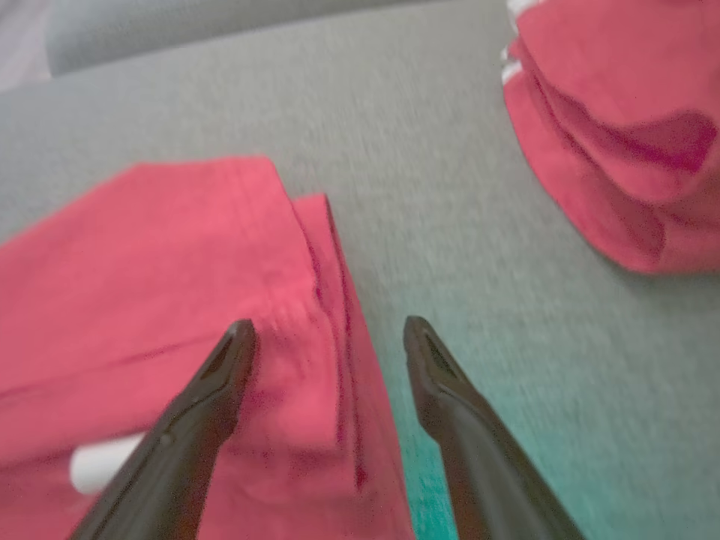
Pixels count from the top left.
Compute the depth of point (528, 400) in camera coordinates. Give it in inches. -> approximately 4.5 inches
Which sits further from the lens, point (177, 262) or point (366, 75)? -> point (366, 75)
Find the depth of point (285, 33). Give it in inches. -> approximately 10.2 inches
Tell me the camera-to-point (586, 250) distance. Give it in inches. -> approximately 5.5 inches
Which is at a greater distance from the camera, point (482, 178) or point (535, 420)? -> point (482, 178)
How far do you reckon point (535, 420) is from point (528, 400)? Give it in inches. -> approximately 0.2 inches
